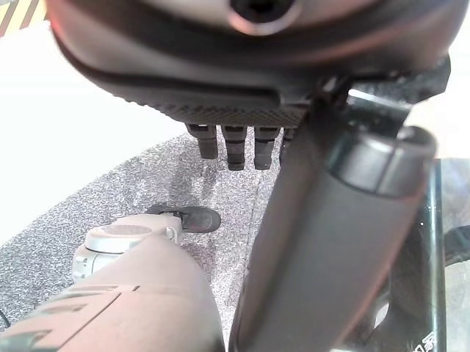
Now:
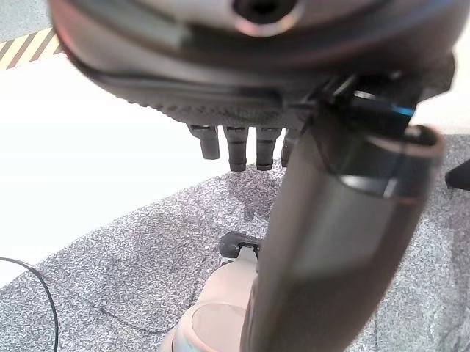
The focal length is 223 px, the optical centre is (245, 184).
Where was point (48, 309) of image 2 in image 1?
out of view
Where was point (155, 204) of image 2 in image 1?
[71, 198]
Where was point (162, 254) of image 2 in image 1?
hidden
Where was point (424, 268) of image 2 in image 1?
hidden
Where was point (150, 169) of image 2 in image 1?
[57, 167]
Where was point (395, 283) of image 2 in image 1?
hidden
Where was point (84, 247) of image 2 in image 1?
[10, 252]
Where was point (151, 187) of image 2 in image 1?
[63, 183]
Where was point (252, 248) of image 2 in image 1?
[171, 214]
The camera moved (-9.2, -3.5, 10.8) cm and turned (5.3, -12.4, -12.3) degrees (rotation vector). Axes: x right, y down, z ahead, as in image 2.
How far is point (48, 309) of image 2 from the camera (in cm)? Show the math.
Same point in image 1: out of view, so can't triangulate
Depth ≈ 46.2 cm
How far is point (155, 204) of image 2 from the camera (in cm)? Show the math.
Same point in image 1: (71, 198)
Lens distortion: small
Without the rotation = (71, 198) rotated by (-5.3, 12.4, 12.3) degrees = (137, 188)
Parallax in x = 137 - 155 = -18 px
Pixels from centre = 137 - 245 = -108 px
Depth = (focal length * move right - pixels from centre * move ahead) / parallax = (223 * (-9.2) - (-108) * 10.8) / (-18) = (-2051.6 - (-1166.4)) / (-18) = -885.2 / (-18) = 49.2 cm
